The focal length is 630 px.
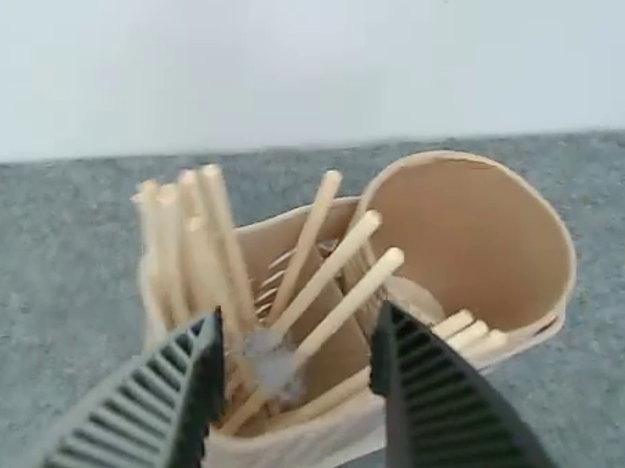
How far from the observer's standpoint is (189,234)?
20.0cm

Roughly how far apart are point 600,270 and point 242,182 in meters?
0.274

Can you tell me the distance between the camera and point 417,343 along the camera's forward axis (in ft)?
0.368

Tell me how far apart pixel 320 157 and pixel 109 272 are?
18.1cm

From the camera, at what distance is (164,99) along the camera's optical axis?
38.1 cm

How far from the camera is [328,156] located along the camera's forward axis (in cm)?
47.5

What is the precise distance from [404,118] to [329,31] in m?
0.117

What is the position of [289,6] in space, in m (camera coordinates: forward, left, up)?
(0.350, 0.013, 0.128)

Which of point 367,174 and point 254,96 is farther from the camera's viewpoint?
point 367,174

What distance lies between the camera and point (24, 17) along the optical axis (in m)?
0.305

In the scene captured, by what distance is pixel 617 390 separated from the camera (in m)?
0.427

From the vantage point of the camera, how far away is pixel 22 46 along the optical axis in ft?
1.046

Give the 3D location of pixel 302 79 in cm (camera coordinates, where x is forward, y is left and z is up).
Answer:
(40.4, 0.7, 10.0)

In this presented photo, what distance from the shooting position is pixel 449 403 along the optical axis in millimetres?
96

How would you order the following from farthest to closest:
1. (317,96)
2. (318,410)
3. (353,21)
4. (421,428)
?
(317,96) > (353,21) > (318,410) > (421,428)

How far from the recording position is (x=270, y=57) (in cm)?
37.9

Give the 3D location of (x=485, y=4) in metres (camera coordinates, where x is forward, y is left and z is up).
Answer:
(0.407, -0.110, 0.146)

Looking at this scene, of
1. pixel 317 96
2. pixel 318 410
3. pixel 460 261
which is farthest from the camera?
pixel 317 96

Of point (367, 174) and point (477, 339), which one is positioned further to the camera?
point (367, 174)

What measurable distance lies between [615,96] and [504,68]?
0.447 ft

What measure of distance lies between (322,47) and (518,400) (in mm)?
251

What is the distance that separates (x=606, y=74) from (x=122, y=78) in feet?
1.231
